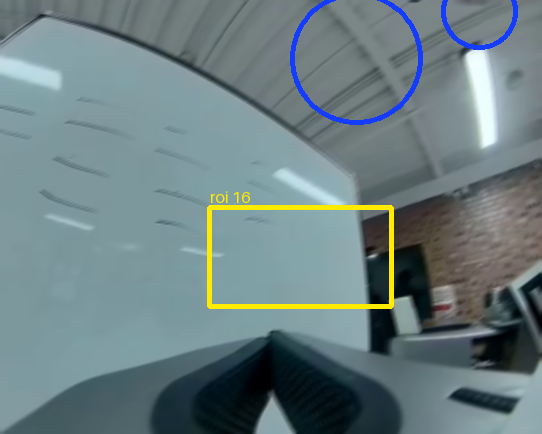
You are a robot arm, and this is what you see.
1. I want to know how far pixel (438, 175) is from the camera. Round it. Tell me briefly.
88 inches from the camera.
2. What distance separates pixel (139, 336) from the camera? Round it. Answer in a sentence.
Its depth is about 9 inches.
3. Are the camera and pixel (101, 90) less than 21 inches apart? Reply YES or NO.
YES
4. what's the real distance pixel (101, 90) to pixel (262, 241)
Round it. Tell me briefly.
Roughly 17 inches.
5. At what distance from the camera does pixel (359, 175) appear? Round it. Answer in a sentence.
I'd say 100 inches.
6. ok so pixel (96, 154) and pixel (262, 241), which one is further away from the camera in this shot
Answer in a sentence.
Pixel (262, 241) is the more distant one.
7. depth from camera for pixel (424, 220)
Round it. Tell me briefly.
Estimated at 88 inches.
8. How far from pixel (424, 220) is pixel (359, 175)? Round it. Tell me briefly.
~40 inches
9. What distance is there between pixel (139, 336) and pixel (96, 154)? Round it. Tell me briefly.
Around 11 inches, point to point.
